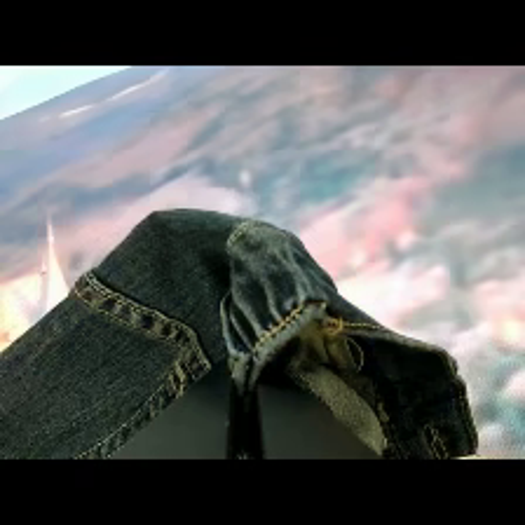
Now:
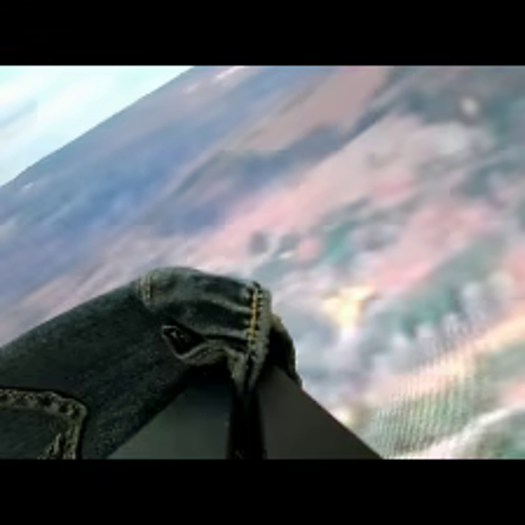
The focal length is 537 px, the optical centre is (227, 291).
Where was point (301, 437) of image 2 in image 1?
on the gripper
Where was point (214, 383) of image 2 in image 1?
on the gripper
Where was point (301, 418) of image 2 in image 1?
on the gripper
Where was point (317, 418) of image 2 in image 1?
on the gripper
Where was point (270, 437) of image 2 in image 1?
on the gripper
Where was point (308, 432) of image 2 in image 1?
on the gripper
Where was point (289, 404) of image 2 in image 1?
on the gripper
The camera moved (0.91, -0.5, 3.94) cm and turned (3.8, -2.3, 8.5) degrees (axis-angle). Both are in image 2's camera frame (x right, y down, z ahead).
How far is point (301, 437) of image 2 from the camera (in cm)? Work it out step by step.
In image 1: it moves with the camera, so can't triangulate
Depth by eye ~ 10.9 cm
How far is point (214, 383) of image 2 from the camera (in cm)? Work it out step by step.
In image 1: it moves with the camera, so can't triangulate
Depth by eye ~ 13.6 cm
